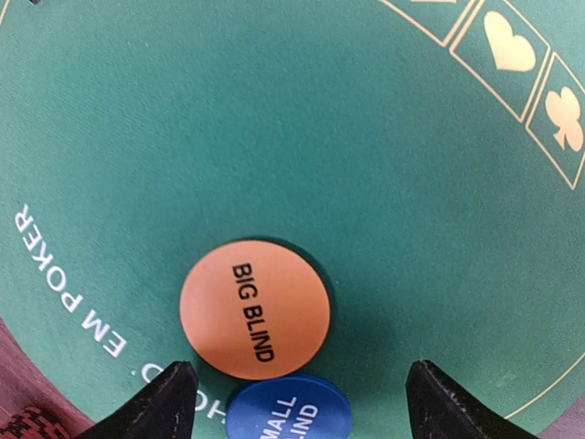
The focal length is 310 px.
[request] Advance the TCP 2.3 centimeters along its approach direction: would it remain short of the orange disc marked BIG BLIND?
(a) Yes
(b) No
[reply] b
[request] Should you shift left or right to be lined up with the orange disc marked BIG BLIND?
(a) left
(b) right
[reply] a
[request] Which way in the onboard image, up or down, gets the tool pointing at the orange disc marked BIG BLIND?
(a) down
(b) up
[reply] b
[request] In the image from the wrist camera, what shift lines the gripper up on the blue disc at (297, 406)?
[reply] 0.1 centimeters to the left, then 1.5 centimeters down
